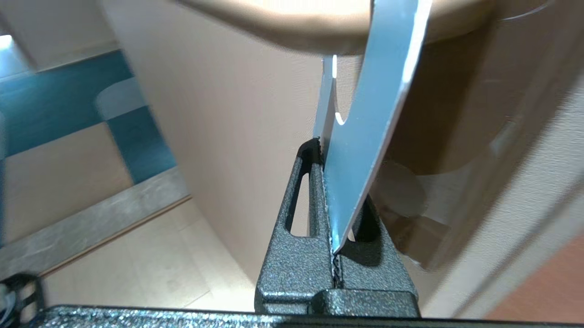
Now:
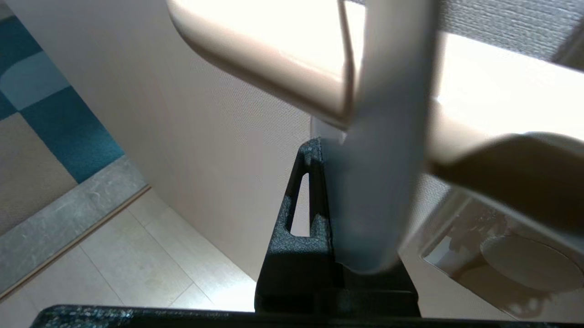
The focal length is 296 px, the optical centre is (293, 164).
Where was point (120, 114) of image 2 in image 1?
[172, 118]
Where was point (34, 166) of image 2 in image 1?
[105, 165]
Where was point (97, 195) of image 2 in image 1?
[146, 197]
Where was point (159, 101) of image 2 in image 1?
[196, 99]
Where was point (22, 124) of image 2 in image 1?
[105, 131]
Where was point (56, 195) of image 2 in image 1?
[115, 192]
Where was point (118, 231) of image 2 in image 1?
[156, 231]
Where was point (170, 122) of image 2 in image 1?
[203, 118]
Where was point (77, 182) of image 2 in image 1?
[134, 183]
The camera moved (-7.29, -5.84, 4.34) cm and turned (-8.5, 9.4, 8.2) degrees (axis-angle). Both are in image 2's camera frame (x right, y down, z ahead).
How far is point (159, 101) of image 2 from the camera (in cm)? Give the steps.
Same point in image 1: (196, 99)
Lens distortion: small
With the camera's turn undone = (196, 99) rotated by (8.5, -9.4, -8.2) degrees = (120, 64)
Disparity in x = 120 - 159 = -39 px
Pixels from centre = 120 - 293 = -173 px
Depth = (focal length * move right - pixels from centre * move ahead) / disparity = (296 * (-7.29) - (-173) * 4.34) / (-39) = (-2157.84 - (-750.82)) / (-39) = -1407.02 / (-39) = 36.1 cm
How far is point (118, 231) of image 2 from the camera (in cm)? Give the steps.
Same point in image 1: (156, 231)
Lens distortion: small
With the camera's turn undone = (156, 231) rotated by (8.5, -9.4, -8.2) degrees = (106, 214)
Disparity in y = 214 - 231 = -17 px
Pixels from centre = 214 - 164 = 50 px
Depth = (focal length * move down - pixels from centre * move ahead) / disparity = (296 * (-5.84) - 50 * 4.34) / (-17) = (-1728.64 - 217) / (-17) = -1945.64 / (-17) = 114.4 cm
